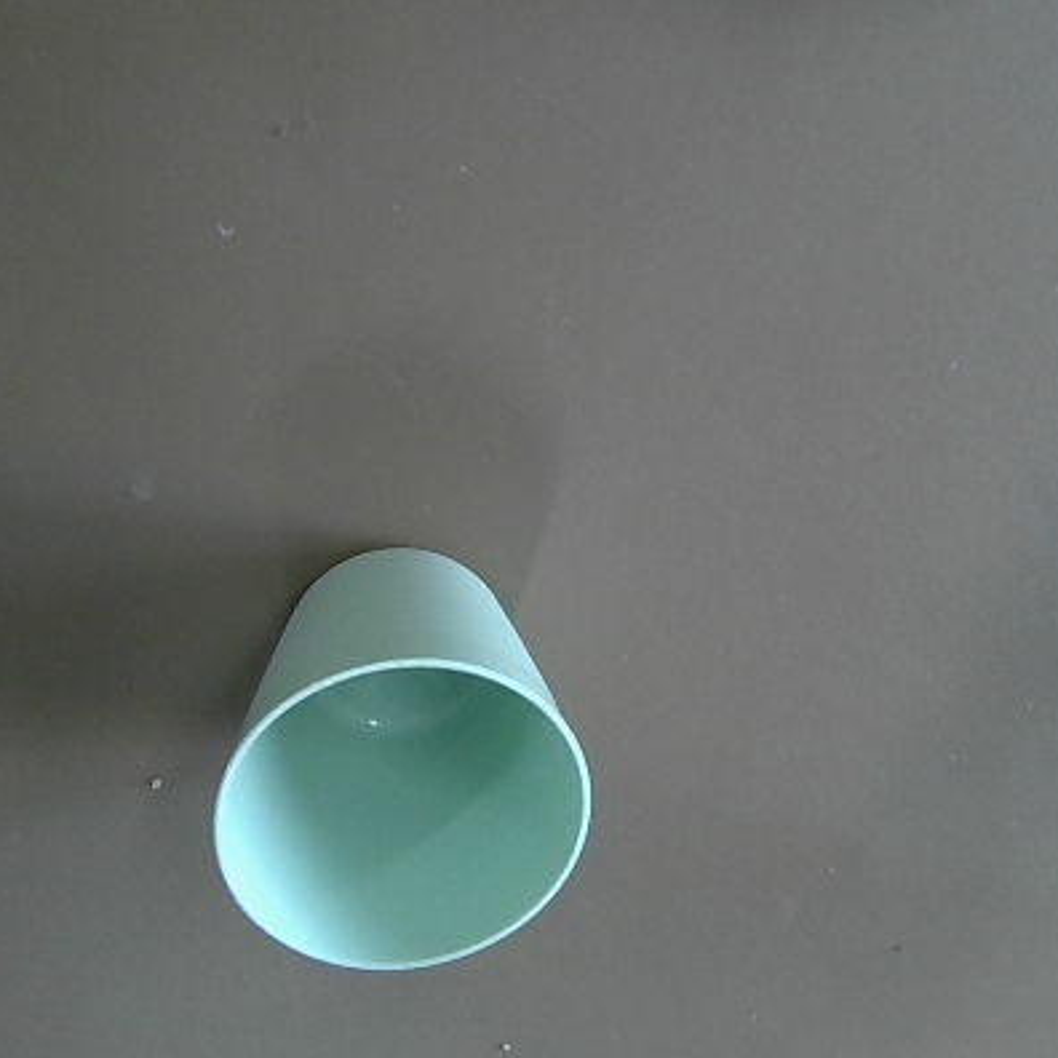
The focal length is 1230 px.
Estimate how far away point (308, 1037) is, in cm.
37.7
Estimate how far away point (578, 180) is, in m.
0.291
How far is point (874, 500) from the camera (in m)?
0.340
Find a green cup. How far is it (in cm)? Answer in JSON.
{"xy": [404, 794], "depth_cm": 31.6}
